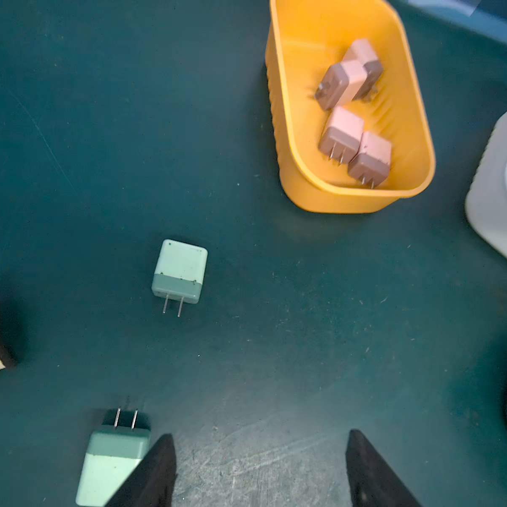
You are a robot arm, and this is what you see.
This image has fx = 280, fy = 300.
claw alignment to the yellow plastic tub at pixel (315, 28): Right by 66 mm; up by 176 mm.
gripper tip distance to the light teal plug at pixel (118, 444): 171 mm.
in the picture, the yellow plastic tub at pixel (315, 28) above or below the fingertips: Above.
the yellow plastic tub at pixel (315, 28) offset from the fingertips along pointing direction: 374 mm.
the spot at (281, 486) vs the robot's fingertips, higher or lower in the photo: Lower.
